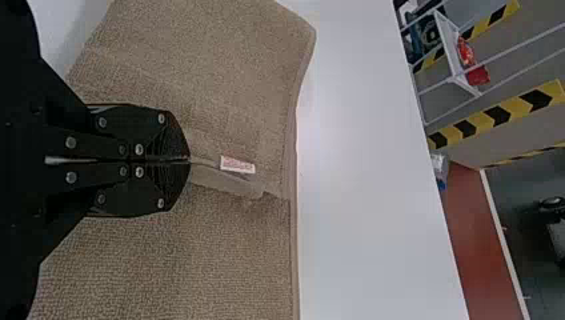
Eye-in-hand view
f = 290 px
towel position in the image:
(220, 80)
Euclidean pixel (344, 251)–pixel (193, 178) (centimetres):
17
